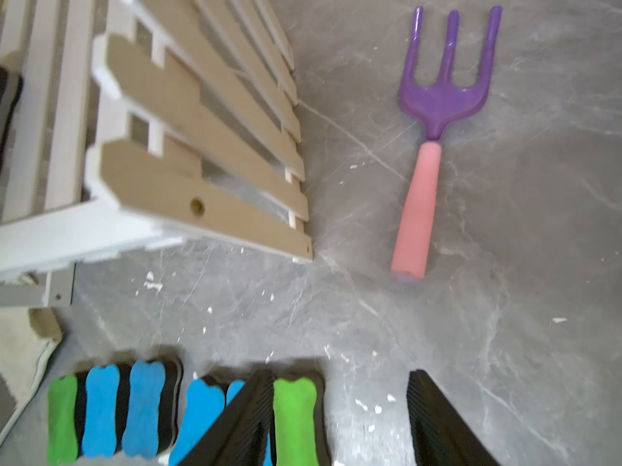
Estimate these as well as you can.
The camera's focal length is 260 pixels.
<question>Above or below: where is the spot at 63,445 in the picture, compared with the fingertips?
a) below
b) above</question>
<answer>a</answer>
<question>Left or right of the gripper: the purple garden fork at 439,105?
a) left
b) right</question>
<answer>b</answer>
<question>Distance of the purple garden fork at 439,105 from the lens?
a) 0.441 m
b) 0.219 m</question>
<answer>b</answer>
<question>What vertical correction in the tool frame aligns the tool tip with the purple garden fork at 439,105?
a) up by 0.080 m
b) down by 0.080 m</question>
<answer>a</answer>
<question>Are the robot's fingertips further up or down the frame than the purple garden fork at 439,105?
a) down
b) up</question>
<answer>a</answer>
